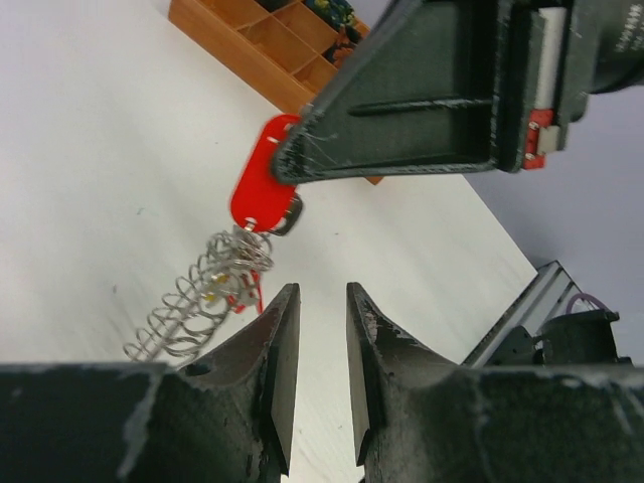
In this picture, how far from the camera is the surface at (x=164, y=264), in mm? 346 mm
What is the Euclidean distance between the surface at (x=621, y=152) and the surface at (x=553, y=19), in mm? 574 mm
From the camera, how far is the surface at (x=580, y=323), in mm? 372 mm
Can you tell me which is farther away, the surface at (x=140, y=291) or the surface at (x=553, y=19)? the surface at (x=140, y=291)
